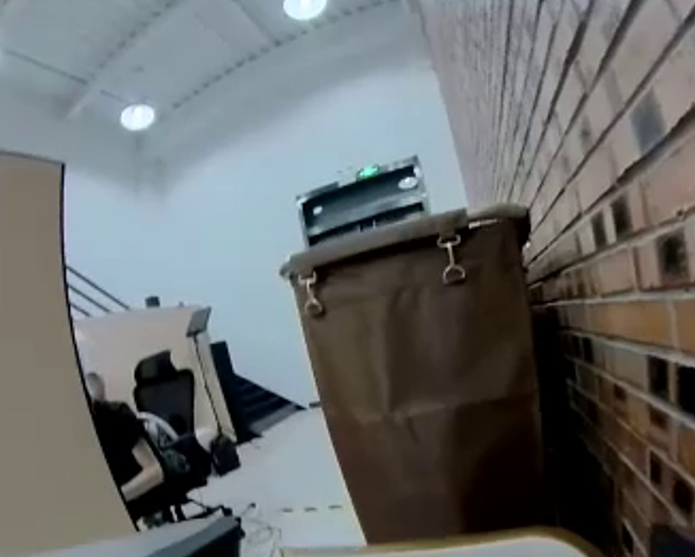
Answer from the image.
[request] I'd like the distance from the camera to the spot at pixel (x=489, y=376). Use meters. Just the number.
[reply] 0.398
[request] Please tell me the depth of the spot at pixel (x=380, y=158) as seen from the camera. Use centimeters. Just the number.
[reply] 457.6
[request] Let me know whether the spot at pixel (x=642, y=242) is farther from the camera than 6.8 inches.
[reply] Yes
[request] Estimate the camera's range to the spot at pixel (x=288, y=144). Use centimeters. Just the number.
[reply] 510.6
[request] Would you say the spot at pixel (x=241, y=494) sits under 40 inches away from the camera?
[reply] No
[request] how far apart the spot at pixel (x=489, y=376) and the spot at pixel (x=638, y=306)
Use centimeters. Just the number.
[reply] 21.8
